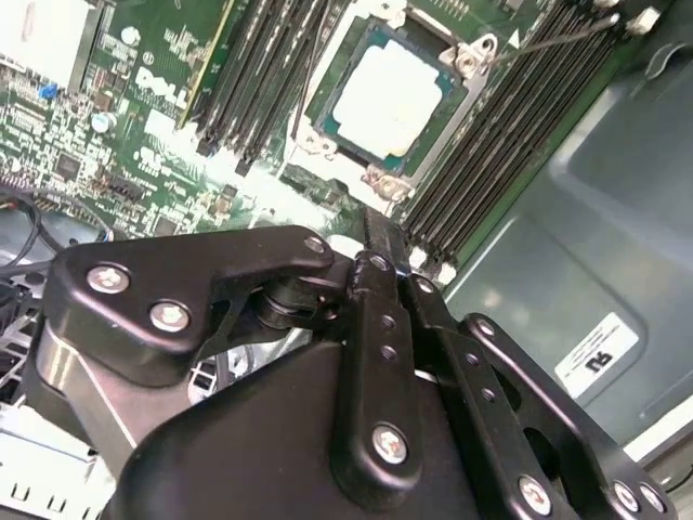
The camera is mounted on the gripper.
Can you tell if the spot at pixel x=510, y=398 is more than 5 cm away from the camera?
yes

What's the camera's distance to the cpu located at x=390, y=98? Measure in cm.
20.9 cm

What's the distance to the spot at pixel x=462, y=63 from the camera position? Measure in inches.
8.1 in

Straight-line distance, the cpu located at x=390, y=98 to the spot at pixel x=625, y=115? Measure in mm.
111 mm

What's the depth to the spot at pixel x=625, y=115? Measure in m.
0.200 m

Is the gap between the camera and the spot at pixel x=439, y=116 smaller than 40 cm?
yes

